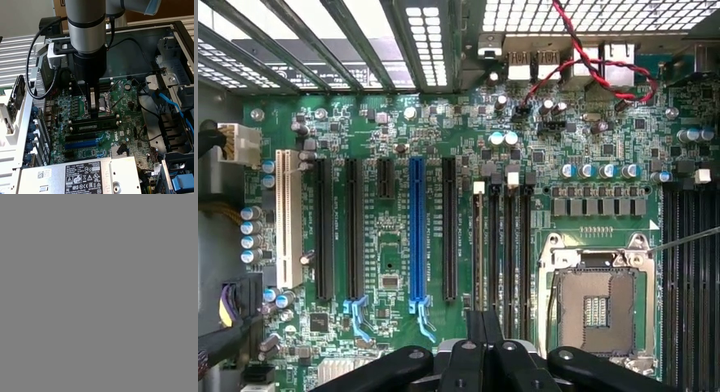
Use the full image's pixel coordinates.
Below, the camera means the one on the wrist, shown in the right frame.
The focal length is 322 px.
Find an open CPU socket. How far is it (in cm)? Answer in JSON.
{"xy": [597, 307], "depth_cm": 21.0}
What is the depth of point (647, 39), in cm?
17.7
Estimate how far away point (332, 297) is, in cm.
21.0
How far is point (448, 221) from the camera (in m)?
0.204
